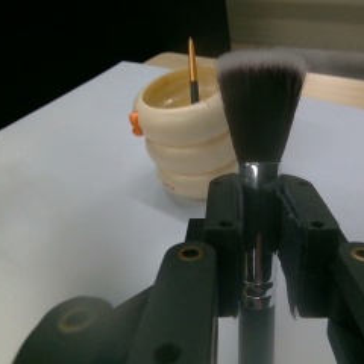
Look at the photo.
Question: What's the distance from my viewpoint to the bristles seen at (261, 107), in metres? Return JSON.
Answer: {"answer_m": 0.080}

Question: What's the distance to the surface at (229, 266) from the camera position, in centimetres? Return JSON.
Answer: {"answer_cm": 7.0}

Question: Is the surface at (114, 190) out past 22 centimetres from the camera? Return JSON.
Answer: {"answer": true}

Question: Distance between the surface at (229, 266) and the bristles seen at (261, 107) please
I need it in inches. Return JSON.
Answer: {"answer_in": 1.6}

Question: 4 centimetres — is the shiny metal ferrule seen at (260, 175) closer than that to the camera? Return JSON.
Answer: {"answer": false}

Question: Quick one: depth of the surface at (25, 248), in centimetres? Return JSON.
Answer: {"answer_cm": 33.9}

